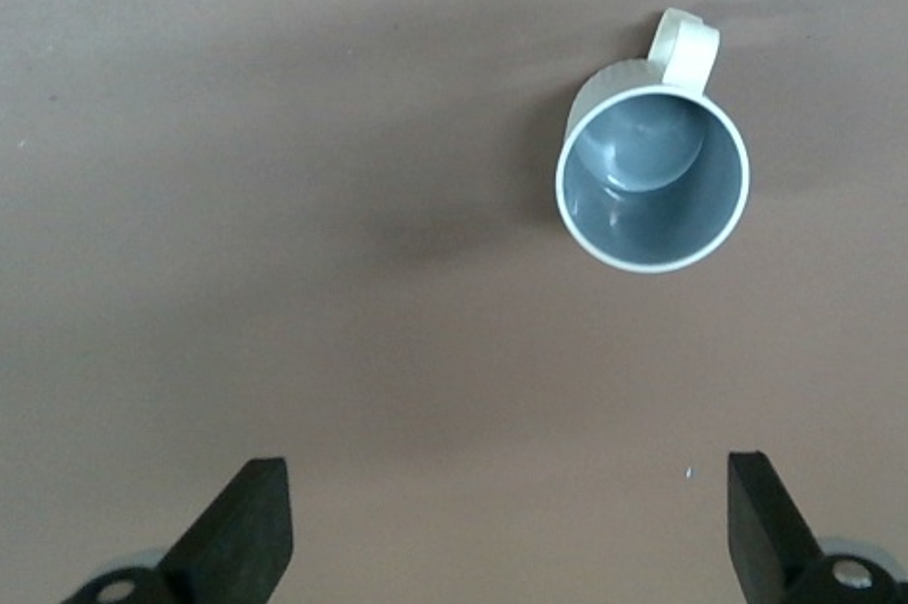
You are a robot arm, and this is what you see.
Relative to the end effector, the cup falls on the right.
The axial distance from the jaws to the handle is 19 cm.
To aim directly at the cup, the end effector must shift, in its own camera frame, up.
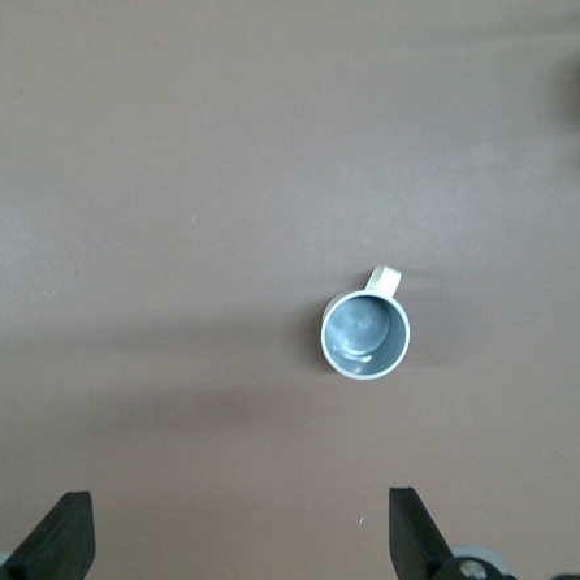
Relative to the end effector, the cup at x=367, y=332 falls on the right.
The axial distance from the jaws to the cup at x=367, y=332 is 40 cm.
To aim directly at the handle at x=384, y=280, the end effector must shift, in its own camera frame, up.
